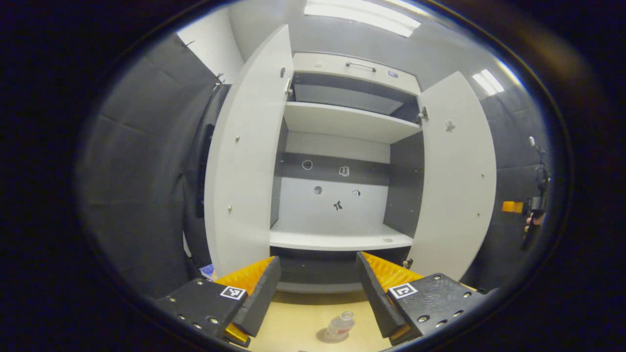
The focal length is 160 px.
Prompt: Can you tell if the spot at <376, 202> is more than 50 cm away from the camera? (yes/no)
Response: Yes.

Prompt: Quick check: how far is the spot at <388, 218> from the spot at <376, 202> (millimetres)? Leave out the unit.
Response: 115

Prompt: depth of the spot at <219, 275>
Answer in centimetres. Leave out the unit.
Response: 14.6

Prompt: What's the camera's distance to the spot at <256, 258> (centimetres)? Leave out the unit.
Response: 29.5

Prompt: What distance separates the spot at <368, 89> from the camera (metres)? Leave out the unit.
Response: 0.525

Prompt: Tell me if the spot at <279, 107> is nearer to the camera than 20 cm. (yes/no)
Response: No.

